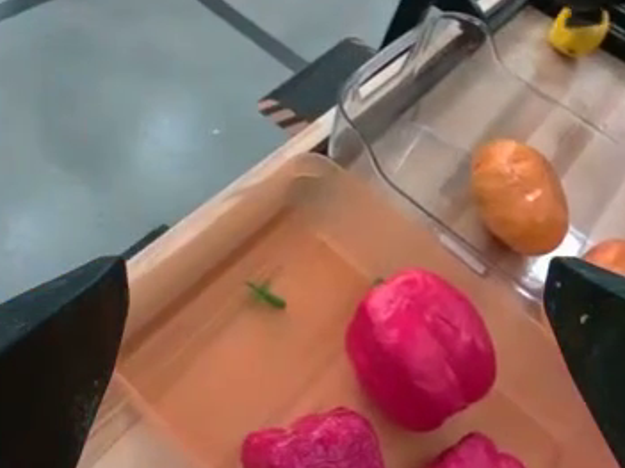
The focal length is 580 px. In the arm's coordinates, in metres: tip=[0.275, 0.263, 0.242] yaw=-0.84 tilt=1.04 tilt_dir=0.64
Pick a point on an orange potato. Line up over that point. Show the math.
Orange potato: pixel (519, 191)
Where the gripper would land: below the picture
Error right in the picture ≈ 0.183 m
Error up in the picture ≈ 0.201 m
Picture right, in the arm's axes = (cos(yaw), sin(yaw)) = (cos(-0.84), sin(-0.84)) = (0.667, -0.745)
Picture up, in the arm's axes = (-sin(yaw), cos(yaw)) = (0.745, 0.667)
Move = error right × picture right + error up × picture up = 0.183 × (0.667, -0.745) + 0.201 × (0.745, 0.667) = (0.272, -0.002) m
Goal = tip + move = (0.275, 0.263) + (0.272, -0.002) = (0.547, 0.261) m
Length of the move = √(0.272² + (-0.002)²) = 0.272 m
Lined up already (within 0.02 m)? 0.272 ≥ 0.02, so no
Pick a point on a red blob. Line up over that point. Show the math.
Red blob: pixel (419, 342)
Where the gripper would land: below the picture
Error right in the picture ≈ 0.085 m
Error up in the picture ≈ 0.075 m
Picture right, in the arm's axes = (cos(yaw), sin(yaw)) = (cos(-0.84), sin(-0.84)) = (0.667, -0.745)
Picture up, in the arm's axes = (-sin(yaw), cos(yaw)) = (0.745, 0.667)
Move = error right × picture right + error up × picture up = 0.085 × (0.667, -0.745) + 0.075 × (0.745, 0.667) = (0.113, -0.013) m
Goal = tip + move = (0.275, 0.263) + (0.113, -0.013) = (0.388, 0.250) m
Length of the move = √(0.113² + (-0.013)²) = 0.114 m
Lined up already (within 0.02 m)? 0.114 ≥ 0.02, so no
